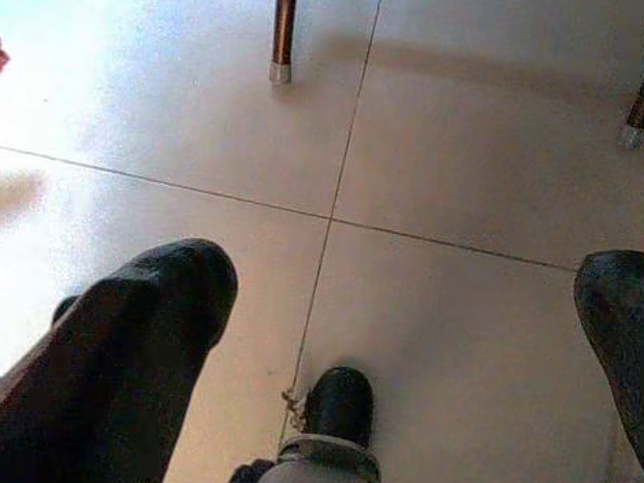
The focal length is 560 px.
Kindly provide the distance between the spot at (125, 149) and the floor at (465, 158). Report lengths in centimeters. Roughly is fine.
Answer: About 40 cm.
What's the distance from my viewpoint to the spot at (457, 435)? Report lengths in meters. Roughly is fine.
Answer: About 0.60 m.
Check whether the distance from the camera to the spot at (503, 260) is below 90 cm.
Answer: Yes.
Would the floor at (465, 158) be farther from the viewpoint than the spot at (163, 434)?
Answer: Yes.
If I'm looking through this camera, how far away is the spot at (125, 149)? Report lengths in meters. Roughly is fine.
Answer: About 0.66 m.
